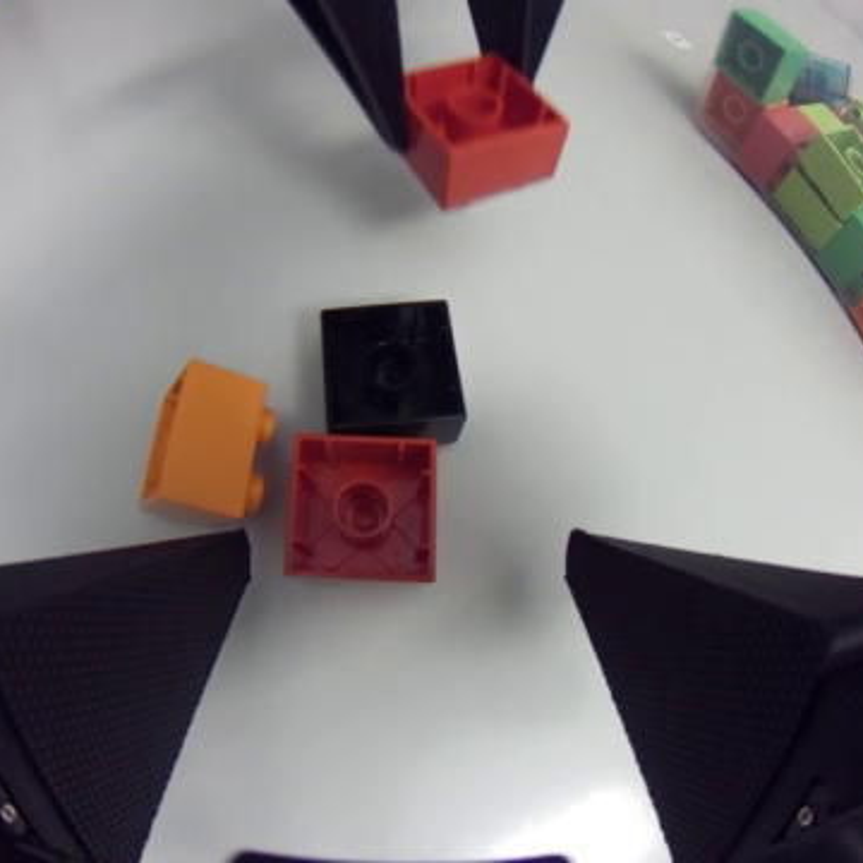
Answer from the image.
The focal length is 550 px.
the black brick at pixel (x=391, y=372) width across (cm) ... 3.2
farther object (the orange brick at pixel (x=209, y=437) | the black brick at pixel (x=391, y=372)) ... black brick
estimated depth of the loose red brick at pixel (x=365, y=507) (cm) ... 11.9
